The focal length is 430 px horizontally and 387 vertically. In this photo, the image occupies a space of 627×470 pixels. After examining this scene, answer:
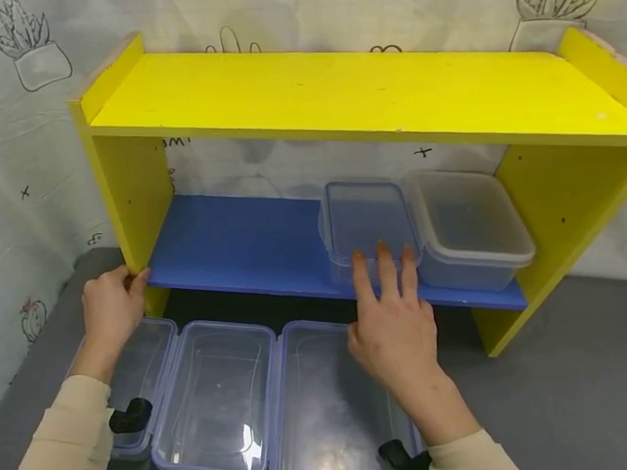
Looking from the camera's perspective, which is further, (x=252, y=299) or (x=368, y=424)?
(x=252, y=299)

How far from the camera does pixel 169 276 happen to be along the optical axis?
0.576 m

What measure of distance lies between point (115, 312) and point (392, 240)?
0.343m

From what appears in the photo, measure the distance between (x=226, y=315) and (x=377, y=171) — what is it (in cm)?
48.9

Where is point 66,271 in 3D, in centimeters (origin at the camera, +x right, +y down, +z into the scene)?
(-43.7, 7.5, 71.8)

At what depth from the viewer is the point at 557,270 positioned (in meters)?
0.547

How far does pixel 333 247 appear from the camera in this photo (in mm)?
550

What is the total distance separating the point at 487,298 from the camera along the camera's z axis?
1.940 feet

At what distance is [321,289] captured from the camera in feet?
1.948

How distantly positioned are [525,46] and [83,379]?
64.9 centimetres

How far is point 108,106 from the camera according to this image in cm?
39.6

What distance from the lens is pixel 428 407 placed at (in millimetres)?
431

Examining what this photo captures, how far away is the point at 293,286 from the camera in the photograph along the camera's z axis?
589mm

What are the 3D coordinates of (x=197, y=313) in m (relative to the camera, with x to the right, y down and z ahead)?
(-0.252, 0.191, 0.931)

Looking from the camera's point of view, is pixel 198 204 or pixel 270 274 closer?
pixel 270 274

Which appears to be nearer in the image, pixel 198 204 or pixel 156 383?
pixel 156 383

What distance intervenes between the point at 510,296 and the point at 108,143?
20.36 inches

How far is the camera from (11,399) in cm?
57.2

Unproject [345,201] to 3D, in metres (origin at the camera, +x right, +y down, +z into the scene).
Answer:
(0.042, -0.052, 0.609)

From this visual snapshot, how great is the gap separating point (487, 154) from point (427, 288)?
0.790 feet

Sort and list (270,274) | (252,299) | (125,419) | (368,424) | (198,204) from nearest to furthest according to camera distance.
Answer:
(125,419) < (368,424) < (270,274) < (198,204) < (252,299)

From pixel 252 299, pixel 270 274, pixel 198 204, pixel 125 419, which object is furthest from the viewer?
pixel 252 299

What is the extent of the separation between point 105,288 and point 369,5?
1.550ft
